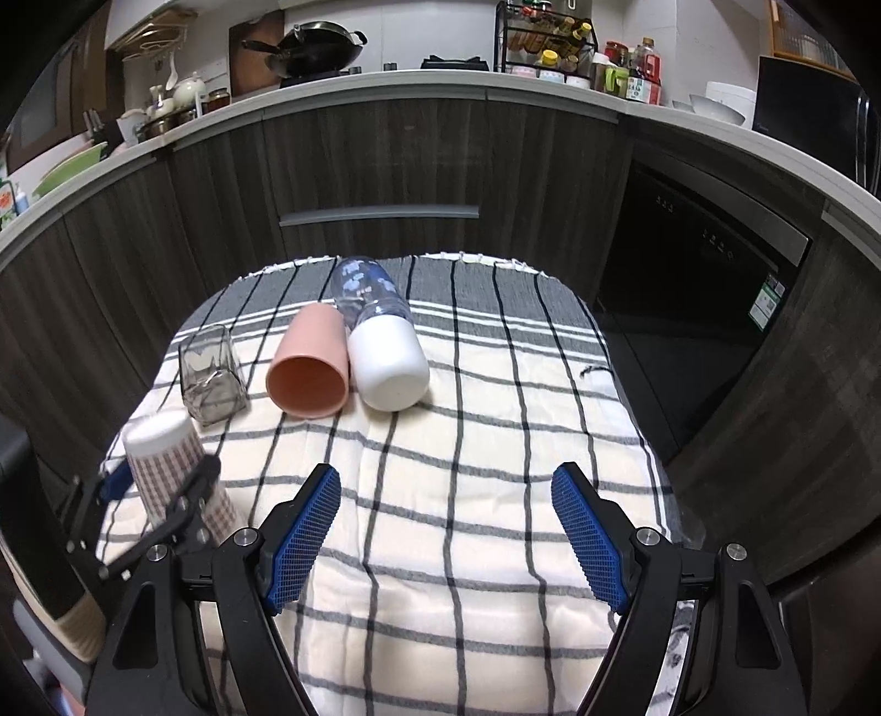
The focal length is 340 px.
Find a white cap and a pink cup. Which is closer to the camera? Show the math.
White cap: pixel (390, 366), depth ≈ 26.9 cm
Pink cup: pixel (307, 379), depth ≈ 30.2 cm
Compare the depths: 26.9 < 30.2
Answer: white cap
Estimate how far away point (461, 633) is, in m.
0.18
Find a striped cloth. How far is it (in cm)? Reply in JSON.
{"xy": [445, 595], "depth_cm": 19.3}
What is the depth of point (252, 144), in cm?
65.8
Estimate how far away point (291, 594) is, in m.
0.07
